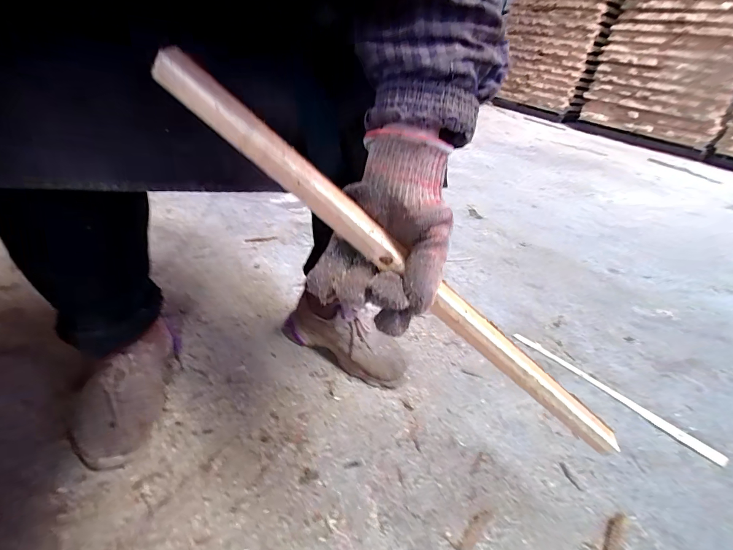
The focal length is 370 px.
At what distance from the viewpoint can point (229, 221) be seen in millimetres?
948

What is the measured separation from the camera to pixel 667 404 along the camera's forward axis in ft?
1.861

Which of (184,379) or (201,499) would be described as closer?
(201,499)

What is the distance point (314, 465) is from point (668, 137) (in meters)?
2.386

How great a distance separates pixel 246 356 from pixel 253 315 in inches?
4.18

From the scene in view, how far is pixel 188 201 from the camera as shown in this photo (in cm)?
98.1

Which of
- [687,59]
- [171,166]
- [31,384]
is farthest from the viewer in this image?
[687,59]

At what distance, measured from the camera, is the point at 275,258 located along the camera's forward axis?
2.695ft

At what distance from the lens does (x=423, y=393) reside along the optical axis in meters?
0.544

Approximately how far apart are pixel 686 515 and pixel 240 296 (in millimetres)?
710

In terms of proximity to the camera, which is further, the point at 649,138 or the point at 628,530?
the point at 649,138

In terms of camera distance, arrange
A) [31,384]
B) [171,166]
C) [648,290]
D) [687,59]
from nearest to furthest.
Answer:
[171,166]
[31,384]
[648,290]
[687,59]

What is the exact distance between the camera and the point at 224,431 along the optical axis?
1.501ft

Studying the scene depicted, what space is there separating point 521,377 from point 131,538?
397 mm

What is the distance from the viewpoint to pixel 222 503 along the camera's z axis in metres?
0.386

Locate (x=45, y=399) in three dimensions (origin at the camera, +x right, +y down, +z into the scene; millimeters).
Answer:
(-414, 160, 469)

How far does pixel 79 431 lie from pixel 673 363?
891 mm

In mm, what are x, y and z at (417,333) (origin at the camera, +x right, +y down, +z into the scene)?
(91, 105, 654)

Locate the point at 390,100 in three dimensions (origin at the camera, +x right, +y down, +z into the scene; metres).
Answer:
(0.018, -0.133, 0.279)

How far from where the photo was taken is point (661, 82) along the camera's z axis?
2.019 metres

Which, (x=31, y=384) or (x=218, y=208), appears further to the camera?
(x=218, y=208)

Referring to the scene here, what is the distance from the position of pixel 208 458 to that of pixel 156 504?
0.064m

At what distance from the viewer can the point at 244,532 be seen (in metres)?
0.366
